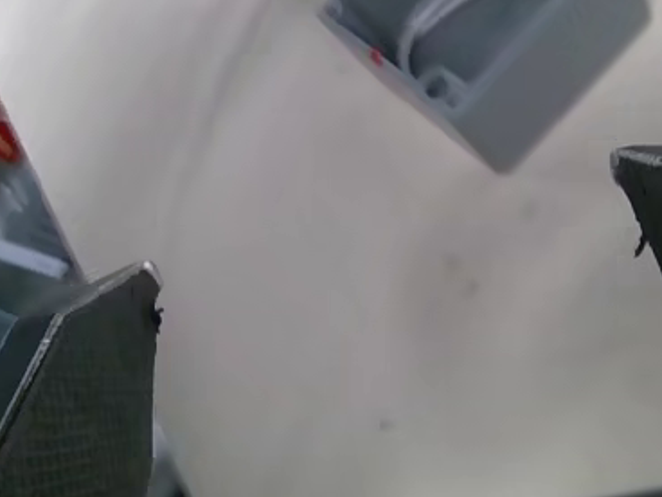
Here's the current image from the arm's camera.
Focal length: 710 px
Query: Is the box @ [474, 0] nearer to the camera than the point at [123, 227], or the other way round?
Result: the box @ [474, 0]
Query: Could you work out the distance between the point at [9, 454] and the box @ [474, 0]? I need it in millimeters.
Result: around 189 mm
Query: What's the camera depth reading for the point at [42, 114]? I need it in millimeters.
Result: around 346 mm
